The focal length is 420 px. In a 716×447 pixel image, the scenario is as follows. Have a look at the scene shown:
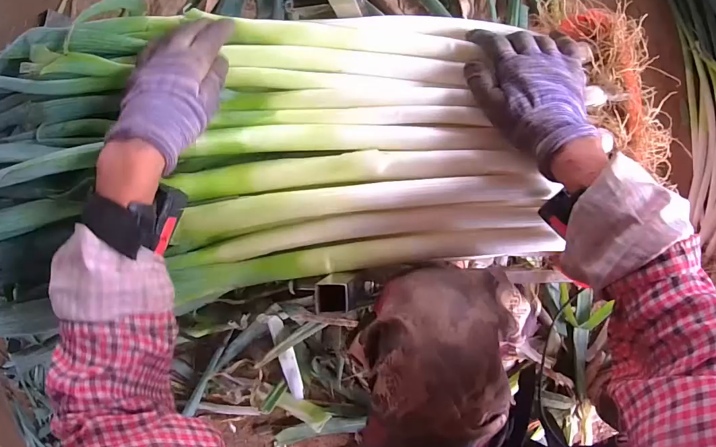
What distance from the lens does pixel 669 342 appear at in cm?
20.5

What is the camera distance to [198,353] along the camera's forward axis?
0.810 meters

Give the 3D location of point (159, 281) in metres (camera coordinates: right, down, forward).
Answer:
(-0.138, 0.039, 0.262)

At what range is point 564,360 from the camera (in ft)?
2.223

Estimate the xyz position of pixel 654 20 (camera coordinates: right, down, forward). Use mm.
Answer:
(611, -443, 630)

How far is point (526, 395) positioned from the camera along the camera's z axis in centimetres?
48.4

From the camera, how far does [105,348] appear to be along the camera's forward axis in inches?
9.10

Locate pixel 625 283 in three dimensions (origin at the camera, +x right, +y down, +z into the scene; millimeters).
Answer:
(186, 40, 244)

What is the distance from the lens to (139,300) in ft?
0.816

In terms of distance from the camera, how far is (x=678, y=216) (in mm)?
236

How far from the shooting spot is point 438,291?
303 mm

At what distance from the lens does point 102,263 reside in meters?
0.231
